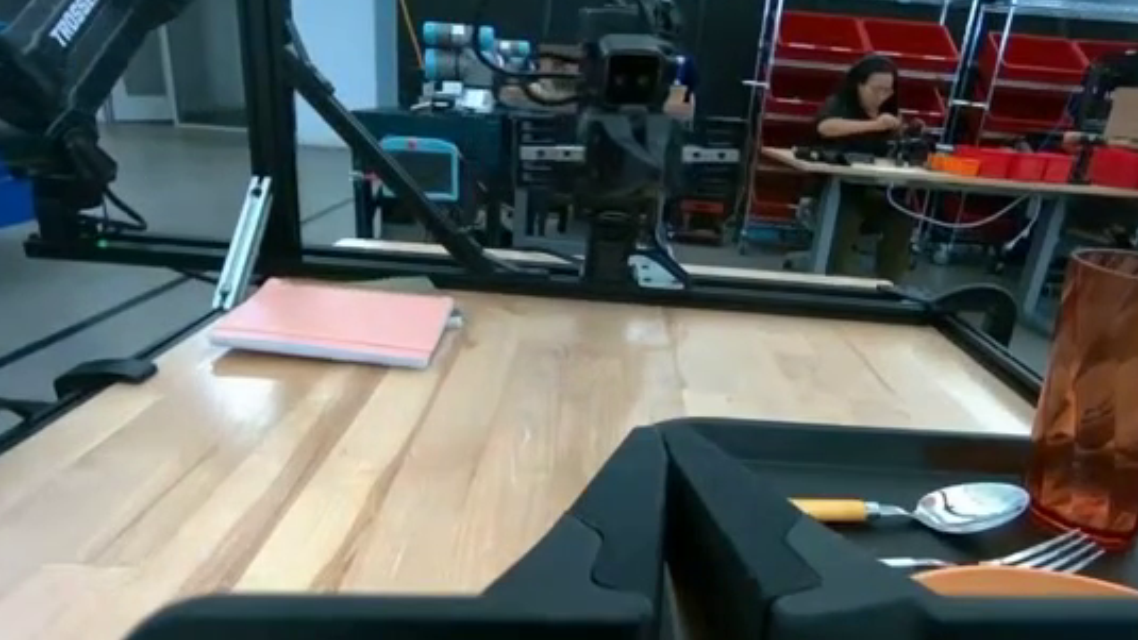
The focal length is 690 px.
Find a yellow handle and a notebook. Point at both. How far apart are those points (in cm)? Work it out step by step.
Yellow handle: pixel (845, 509), depth ≈ 39.0 cm
Notebook: pixel (335, 322), depth ≈ 58.8 cm
Offset in the image plane ≈ 37.9 cm
Depth offset = 58.8 − 39.0 = 19.8 cm
Distance = √(offset in the image plane² + depth offset²) = √(37.9² + 19.8²) = 42.8 cm
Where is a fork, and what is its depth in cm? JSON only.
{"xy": [1066, 553], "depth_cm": 37.8}
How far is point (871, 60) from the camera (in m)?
3.308
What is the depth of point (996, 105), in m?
3.737
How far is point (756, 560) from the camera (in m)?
0.065
